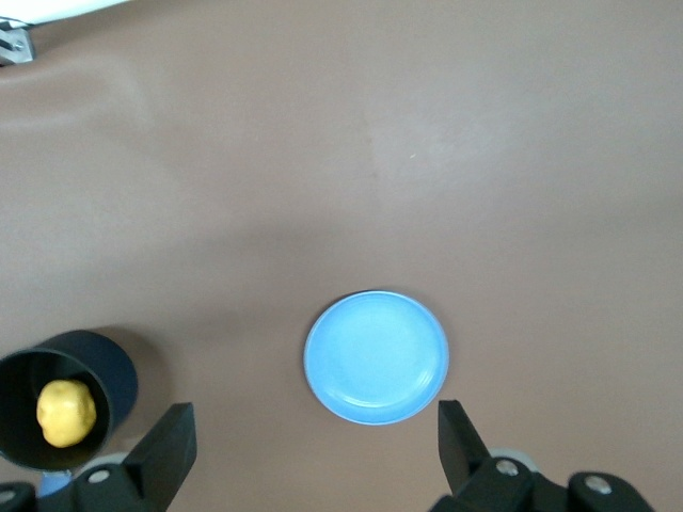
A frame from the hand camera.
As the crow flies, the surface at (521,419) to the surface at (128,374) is 57 centimetres.
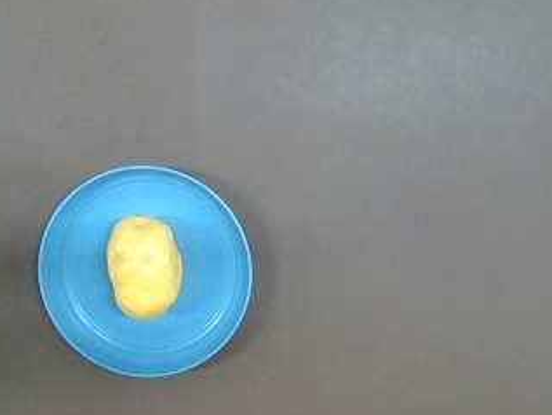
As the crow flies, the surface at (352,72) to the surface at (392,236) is 15 centimetres.
